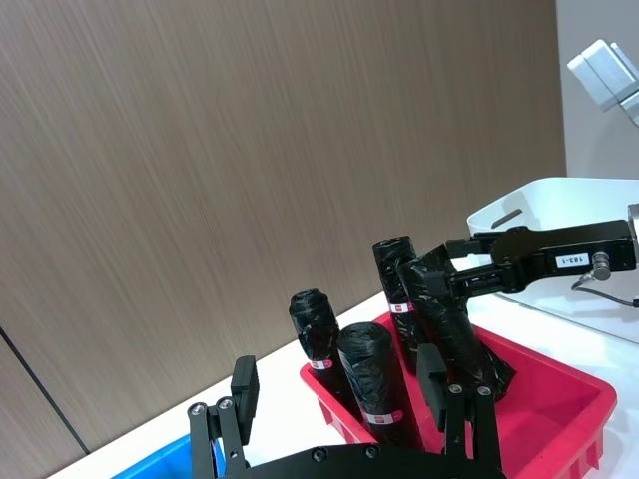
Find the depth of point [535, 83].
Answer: approximately 0.754 m
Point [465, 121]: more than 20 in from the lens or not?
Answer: yes
